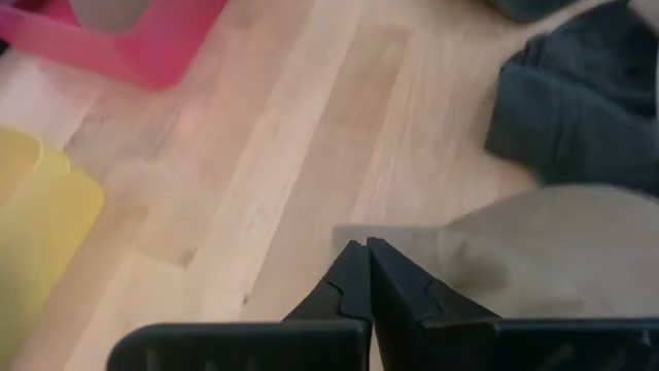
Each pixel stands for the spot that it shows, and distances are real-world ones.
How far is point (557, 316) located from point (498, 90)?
14.6 cm

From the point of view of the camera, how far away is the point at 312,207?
240 millimetres

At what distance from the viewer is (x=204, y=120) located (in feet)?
0.889

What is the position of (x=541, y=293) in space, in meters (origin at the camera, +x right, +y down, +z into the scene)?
(0.092, 0.046, 0.146)

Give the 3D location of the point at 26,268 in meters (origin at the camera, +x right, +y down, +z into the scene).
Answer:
(-0.183, 0.047, 0.198)

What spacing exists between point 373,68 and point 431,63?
5.0cm

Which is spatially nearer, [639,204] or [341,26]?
[639,204]

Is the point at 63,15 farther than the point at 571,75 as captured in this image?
Yes

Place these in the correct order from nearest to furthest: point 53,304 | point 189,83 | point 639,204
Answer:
point 639,204 → point 53,304 → point 189,83

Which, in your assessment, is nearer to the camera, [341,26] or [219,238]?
[219,238]

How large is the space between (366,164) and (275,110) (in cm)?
8.7

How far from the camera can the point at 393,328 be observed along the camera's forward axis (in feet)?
0.244

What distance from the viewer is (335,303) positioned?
64mm

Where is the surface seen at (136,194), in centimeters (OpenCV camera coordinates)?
(-14.8, 0.4, 25.0)

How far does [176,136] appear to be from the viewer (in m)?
0.267

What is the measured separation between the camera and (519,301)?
146mm

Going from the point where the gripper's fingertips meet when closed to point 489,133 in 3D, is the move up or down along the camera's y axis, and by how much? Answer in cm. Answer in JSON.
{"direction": "up", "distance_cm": 5.9}

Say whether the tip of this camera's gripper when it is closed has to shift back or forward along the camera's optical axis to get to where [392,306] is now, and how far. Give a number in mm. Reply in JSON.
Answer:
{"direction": "back", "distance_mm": 35}

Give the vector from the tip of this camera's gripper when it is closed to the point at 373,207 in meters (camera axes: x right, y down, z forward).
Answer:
(0.019, -0.006, 0.129)

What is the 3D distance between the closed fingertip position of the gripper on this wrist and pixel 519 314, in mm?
88

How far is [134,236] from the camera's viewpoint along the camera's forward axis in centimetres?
23.8

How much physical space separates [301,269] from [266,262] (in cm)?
2.5

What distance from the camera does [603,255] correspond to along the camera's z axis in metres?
0.178

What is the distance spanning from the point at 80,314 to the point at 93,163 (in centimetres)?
11.4

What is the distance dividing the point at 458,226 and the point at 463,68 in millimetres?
140

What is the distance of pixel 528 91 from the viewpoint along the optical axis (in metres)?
0.215

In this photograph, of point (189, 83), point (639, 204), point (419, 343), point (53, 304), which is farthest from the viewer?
point (189, 83)
